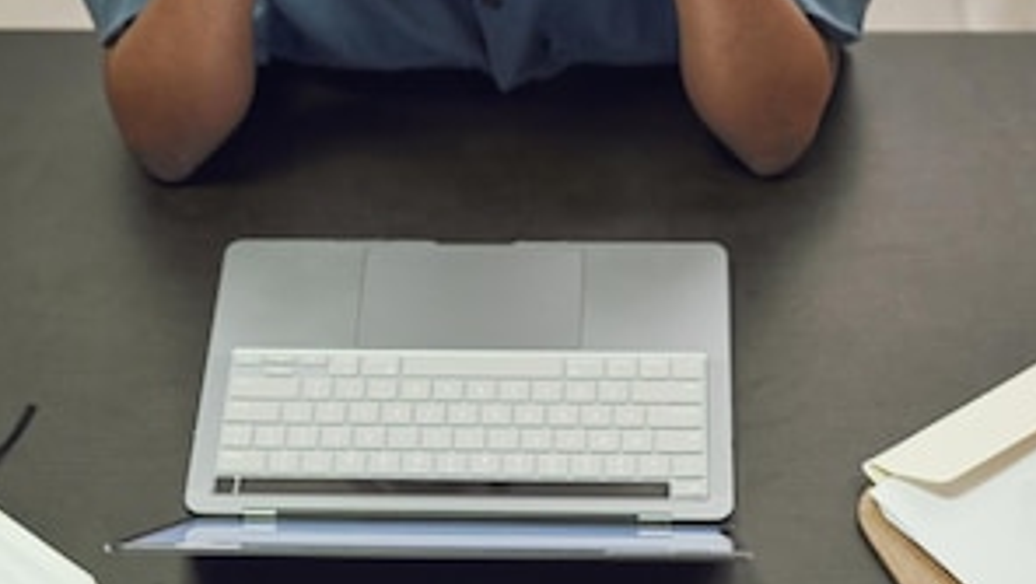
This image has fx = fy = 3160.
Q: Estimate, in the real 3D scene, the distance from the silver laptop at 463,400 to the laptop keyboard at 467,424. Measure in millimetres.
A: 17 mm.
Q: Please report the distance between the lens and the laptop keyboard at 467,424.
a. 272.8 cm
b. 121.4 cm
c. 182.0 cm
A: c
